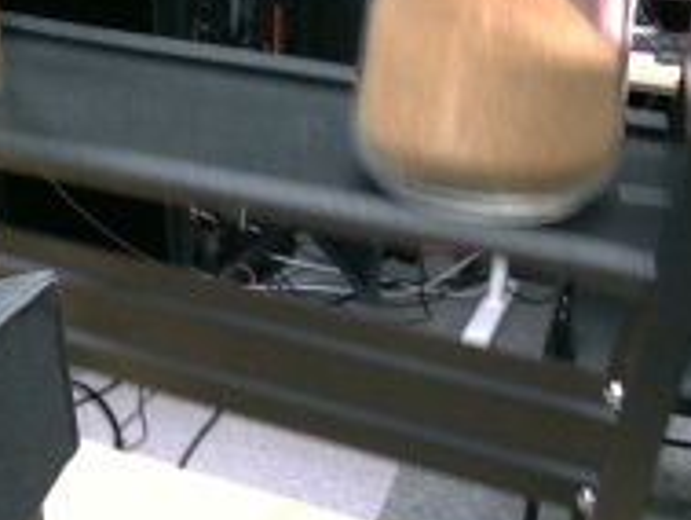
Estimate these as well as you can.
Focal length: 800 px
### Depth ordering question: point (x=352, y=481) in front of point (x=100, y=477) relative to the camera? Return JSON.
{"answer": false}

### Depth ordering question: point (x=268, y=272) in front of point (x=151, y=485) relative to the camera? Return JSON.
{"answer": false}

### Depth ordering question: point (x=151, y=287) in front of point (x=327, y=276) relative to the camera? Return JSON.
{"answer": true}

